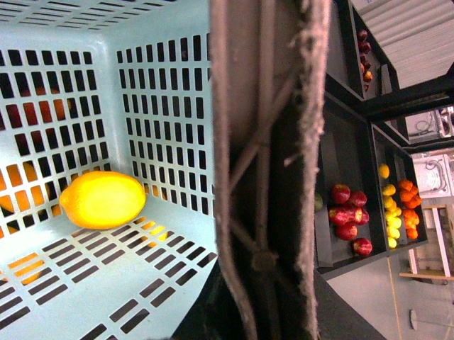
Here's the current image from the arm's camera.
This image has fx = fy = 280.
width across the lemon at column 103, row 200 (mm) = 59
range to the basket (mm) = 306
